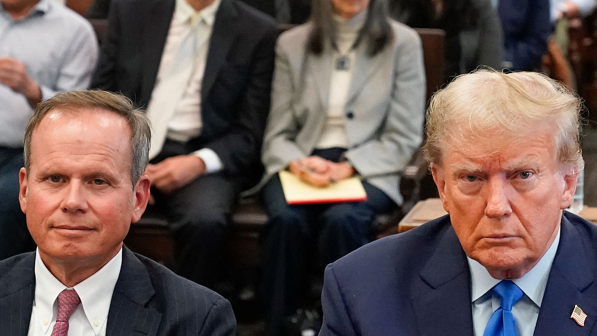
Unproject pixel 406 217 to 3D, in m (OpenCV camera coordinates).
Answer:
(0.26, 0.12, 2.80)

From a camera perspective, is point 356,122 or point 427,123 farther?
point 356,122

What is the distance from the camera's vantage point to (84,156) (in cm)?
206

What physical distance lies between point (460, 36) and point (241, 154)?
3.62 feet

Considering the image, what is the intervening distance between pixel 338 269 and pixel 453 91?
357 mm

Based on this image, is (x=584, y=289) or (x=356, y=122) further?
(x=356, y=122)

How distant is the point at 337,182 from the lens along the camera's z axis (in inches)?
153

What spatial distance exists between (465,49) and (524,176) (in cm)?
276

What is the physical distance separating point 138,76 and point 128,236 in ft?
2.02

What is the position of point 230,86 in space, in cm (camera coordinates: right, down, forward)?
(-24, -29, 410)

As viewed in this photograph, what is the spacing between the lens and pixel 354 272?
1955 millimetres

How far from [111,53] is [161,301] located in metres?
2.22

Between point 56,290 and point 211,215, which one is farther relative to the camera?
point 211,215

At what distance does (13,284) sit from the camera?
2.08m

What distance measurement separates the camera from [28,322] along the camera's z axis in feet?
6.75

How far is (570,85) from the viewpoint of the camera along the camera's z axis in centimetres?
574

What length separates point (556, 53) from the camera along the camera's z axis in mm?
5557

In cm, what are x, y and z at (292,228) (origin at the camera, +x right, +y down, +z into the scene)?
(-2, 20, 373)

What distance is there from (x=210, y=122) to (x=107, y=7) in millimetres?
1018

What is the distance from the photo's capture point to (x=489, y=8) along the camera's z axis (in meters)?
4.58

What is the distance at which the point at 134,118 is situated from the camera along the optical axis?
215 cm
